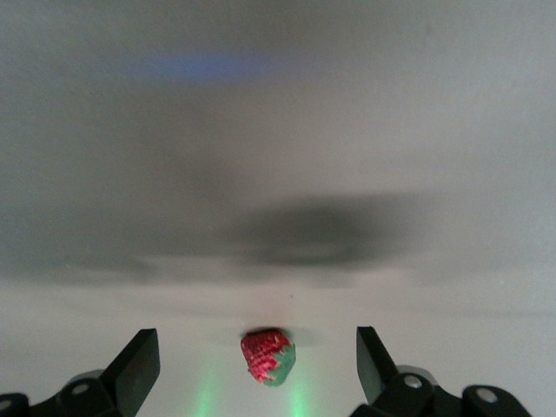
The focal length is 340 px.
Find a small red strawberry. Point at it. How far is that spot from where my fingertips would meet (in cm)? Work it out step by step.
Where the fingertips would meet: pixel (258, 332), depth ~ 16.4 cm
Small red strawberry: pixel (269, 352), depth ~ 20.5 cm
Ahead = object depth - fingertip depth = 20.5 - 16.4 = 4.1 cm
Right of the fingertips ~ 0.4 cm
Down from the fingertips ~ 2.8 cm
Distance = sqrt(ahead**2 + right**2 + down**2) = sqrt(4.1**2 + 0.4**2 + 2.8**2) = 5.0 cm
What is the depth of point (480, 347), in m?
0.23
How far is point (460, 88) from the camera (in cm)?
10.4
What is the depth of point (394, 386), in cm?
10.2
